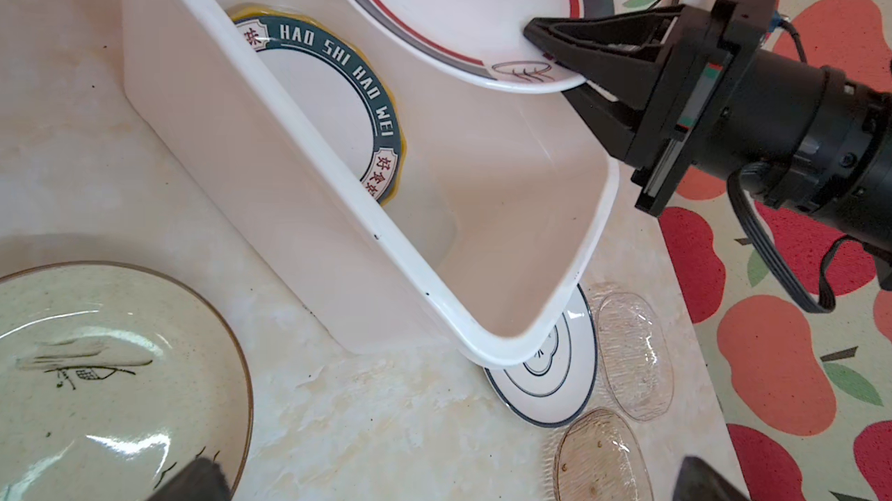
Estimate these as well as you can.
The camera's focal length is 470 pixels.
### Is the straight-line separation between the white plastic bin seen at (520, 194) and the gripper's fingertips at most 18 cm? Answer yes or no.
no

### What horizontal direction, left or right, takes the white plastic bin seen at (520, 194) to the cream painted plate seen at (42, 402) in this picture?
left

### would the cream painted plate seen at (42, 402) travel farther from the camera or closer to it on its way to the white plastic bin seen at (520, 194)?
farther

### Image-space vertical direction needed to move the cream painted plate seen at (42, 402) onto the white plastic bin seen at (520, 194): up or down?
up

